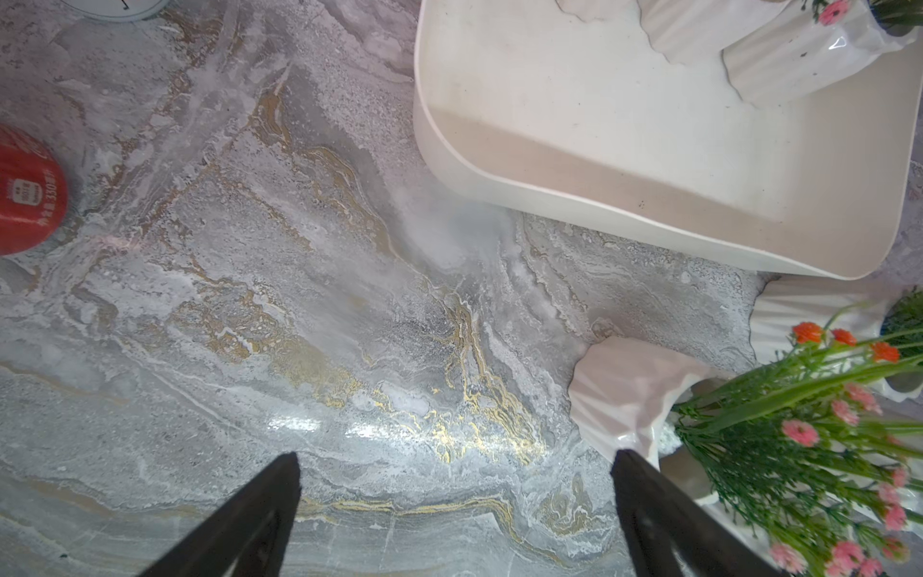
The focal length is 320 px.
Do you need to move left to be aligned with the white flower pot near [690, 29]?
no
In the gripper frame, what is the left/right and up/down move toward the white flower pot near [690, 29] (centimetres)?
17.3 cm to the right, then 13.8 cm up
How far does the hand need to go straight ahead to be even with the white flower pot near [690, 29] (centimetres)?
approx. 23.2 cm
